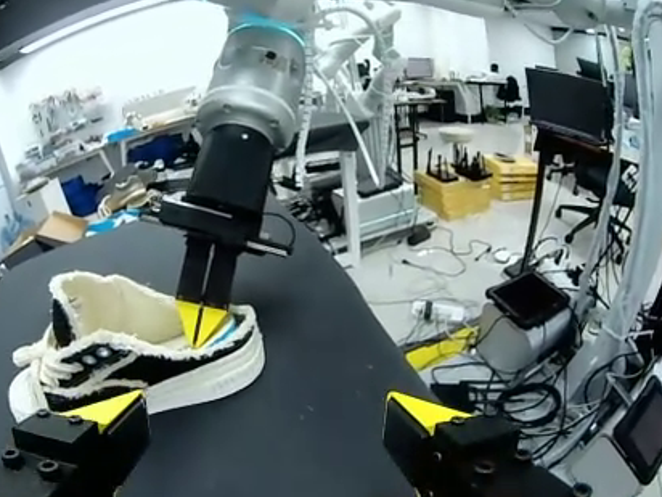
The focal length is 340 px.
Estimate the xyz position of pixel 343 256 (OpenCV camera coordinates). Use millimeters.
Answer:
(64, 41, 1802)

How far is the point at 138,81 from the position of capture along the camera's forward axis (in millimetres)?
3655

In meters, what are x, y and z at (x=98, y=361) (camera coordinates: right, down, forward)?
(-0.163, 0.079, 0.191)

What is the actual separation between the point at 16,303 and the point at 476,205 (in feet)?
8.015

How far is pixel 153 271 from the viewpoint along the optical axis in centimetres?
45.0

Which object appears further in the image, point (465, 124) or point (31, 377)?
point (465, 124)

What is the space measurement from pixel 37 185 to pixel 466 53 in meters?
6.678

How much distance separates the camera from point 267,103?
281 mm

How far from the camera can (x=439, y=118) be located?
5228mm

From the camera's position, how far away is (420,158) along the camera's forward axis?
2.568m

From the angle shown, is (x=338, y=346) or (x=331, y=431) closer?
(x=331, y=431)

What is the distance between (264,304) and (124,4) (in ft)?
15.633

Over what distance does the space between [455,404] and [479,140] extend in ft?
12.893

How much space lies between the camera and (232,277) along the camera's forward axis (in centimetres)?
27.6

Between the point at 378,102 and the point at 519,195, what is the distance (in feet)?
4.706

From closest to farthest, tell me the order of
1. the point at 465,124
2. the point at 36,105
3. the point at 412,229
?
the point at 412,229 → the point at 36,105 → the point at 465,124

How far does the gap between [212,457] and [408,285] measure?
4.917ft

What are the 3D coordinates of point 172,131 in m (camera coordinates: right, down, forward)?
(-1.928, -1.535, 3.786)

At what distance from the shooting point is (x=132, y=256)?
50.4 cm

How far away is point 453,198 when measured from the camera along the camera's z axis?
7.021 ft

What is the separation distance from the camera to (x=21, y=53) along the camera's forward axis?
102.77 inches

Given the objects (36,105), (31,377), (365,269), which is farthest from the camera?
(36,105)

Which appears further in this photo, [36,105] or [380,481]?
[36,105]
